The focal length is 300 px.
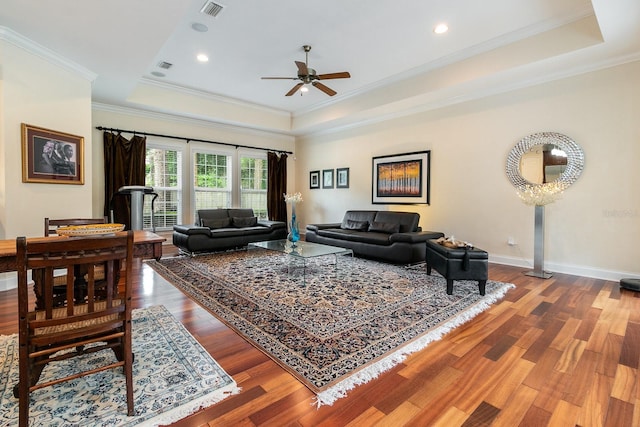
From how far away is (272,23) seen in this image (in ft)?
12.2

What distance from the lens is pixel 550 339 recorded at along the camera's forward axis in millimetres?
2316

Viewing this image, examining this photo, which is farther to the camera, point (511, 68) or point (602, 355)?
point (511, 68)

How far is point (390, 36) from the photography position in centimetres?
398

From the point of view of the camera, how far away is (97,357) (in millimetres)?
2014

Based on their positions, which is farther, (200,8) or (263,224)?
(263,224)

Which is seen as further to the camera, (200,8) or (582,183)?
(582,183)

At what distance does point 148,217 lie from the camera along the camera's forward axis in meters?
6.38

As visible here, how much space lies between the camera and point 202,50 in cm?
439

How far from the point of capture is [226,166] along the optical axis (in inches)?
293

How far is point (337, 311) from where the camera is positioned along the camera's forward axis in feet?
9.20

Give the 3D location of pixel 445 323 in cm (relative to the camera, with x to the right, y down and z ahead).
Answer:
(108, 95, 259)

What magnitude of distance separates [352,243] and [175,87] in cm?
459

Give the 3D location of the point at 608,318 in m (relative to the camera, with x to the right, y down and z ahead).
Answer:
(2.60, 0.95, 2.71)

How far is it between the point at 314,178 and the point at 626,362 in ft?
22.7

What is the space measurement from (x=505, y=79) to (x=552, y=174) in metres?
1.55

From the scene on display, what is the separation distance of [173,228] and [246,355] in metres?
4.81

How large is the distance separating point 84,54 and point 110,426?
14.1 feet

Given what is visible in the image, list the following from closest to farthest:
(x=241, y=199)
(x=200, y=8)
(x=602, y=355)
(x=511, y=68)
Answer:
(x=602, y=355) < (x=200, y=8) < (x=511, y=68) < (x=241, y=199)

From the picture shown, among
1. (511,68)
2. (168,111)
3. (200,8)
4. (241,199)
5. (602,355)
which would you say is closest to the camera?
(602,355)

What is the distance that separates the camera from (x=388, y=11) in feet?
11.3

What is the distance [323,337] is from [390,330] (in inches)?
22.1

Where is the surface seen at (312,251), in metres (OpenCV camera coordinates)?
(-0.10, 0.53, 4.15)
